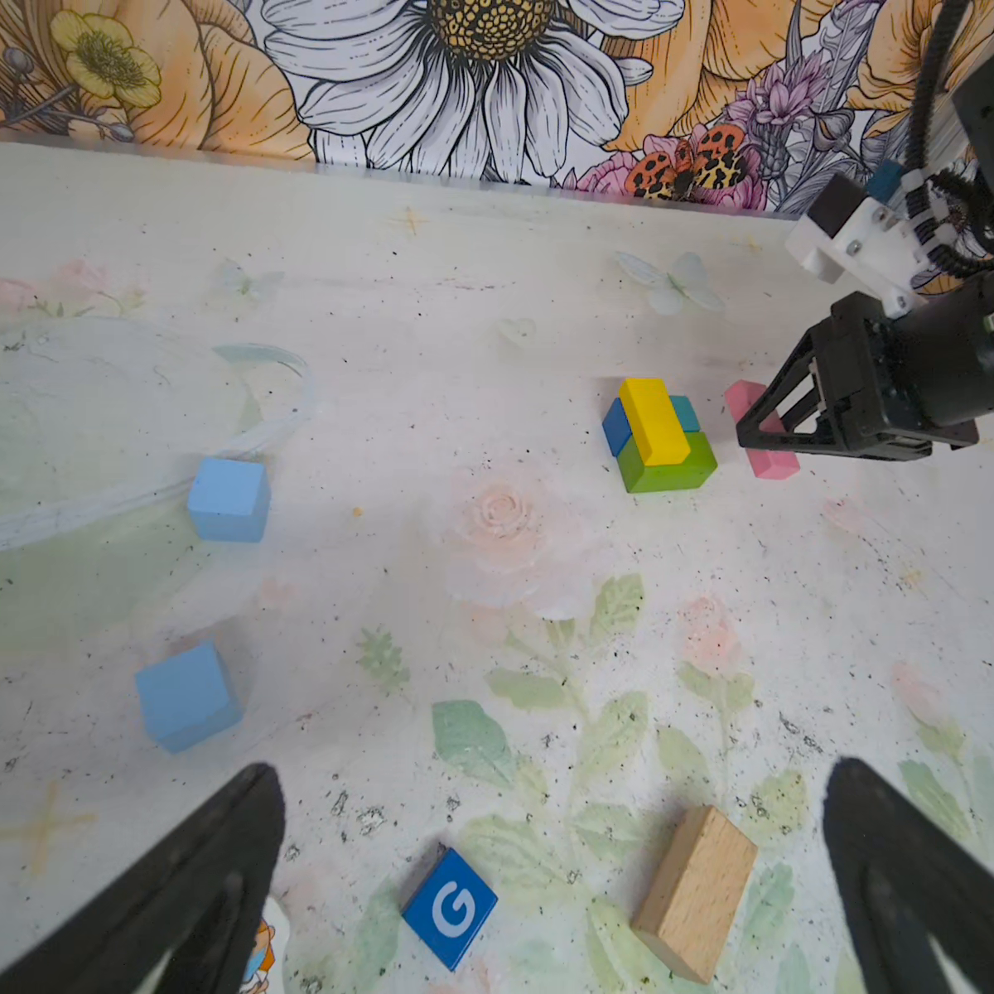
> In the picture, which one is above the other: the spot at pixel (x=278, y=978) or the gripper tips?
The gripper tips
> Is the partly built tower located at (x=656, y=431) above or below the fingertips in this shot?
Above
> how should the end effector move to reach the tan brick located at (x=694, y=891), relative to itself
6.5 cm to the right, then 18.5 cm down, then 8.7 cm forward
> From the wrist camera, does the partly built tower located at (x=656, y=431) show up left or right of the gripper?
Right
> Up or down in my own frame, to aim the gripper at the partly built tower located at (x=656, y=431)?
Down
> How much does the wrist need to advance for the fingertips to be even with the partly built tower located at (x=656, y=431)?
About 28.5 cm
